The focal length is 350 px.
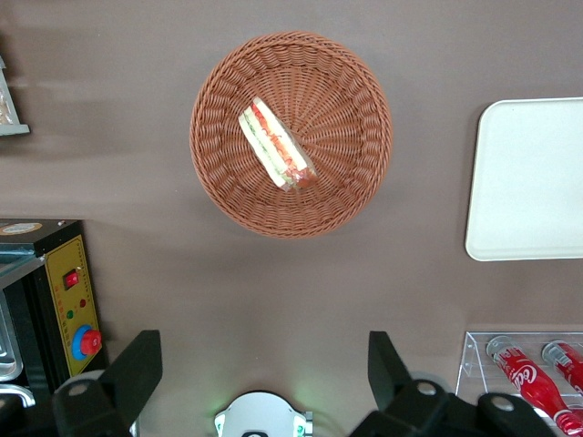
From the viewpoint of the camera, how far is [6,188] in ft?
1.96

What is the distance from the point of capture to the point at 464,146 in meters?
0.56

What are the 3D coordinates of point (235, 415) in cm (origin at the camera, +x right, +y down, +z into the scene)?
(-11.2, 36.9, 67.3)

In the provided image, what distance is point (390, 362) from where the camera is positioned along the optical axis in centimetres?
12.0

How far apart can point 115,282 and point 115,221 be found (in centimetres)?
11.9

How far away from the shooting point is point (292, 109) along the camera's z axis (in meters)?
0.54

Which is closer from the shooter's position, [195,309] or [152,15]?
[152,15]

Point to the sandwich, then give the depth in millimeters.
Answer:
(278, 147), 467 millimeters

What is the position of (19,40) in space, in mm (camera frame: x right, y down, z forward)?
(-408, -272, 525)

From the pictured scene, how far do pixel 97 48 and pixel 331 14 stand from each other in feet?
1.16

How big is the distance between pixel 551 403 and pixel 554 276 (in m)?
0.22

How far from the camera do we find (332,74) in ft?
1.69

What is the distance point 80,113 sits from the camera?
1.822 feet

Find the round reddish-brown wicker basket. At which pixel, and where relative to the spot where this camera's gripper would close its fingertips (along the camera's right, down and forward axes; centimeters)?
(346, 182), offset (9.6, -11.7, 40.1)

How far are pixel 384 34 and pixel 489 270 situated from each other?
0.43 metres

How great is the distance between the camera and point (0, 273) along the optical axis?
443 millimetres

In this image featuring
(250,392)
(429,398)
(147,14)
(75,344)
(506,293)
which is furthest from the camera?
(250,392)

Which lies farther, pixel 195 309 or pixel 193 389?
pixel 193 389

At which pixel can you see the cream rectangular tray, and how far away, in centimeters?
[528,177], 57.2 centimeters

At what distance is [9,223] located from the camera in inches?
22.97
